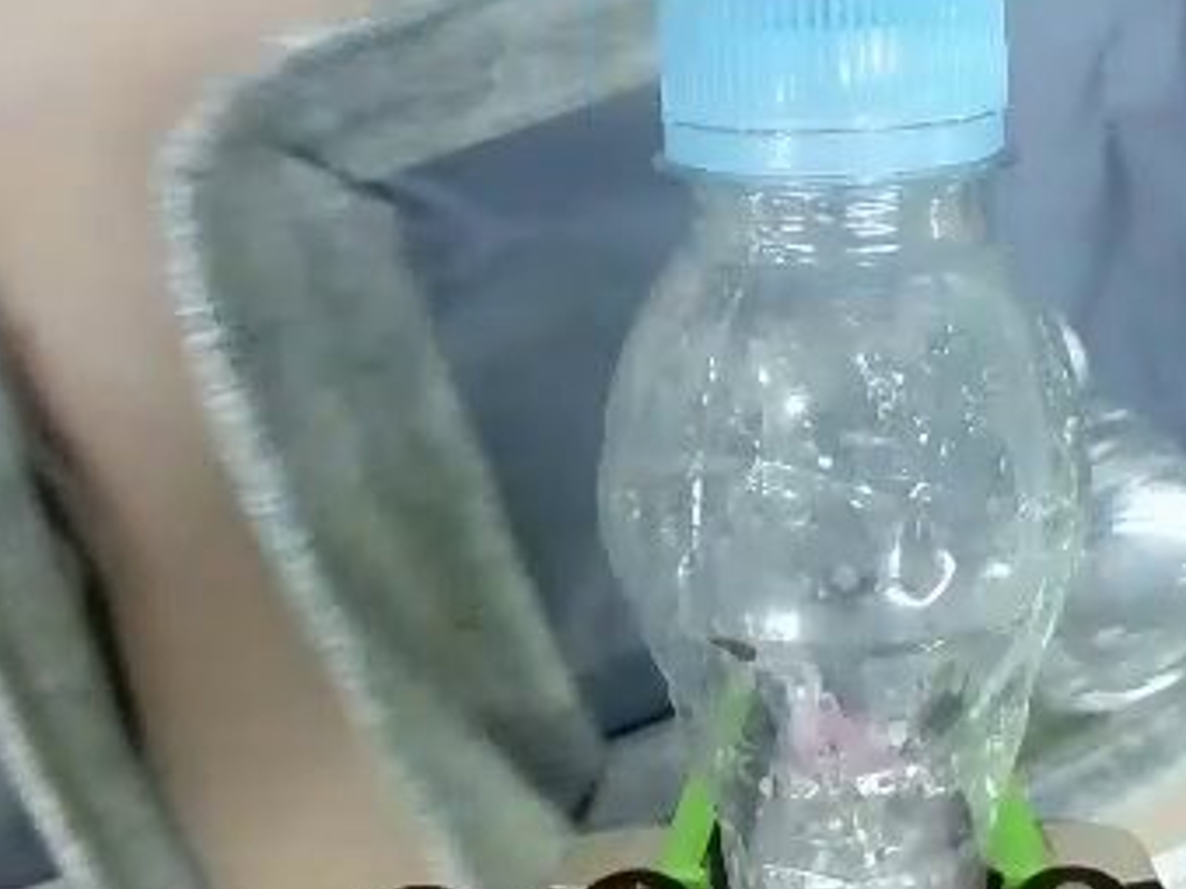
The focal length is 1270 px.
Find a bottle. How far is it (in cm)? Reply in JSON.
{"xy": [844, 463], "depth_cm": 9.8}
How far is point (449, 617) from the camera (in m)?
0.29
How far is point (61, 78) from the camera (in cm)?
24.9
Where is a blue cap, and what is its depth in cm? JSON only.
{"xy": [844, 78], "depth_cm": 9.5}
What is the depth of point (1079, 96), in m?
0.31
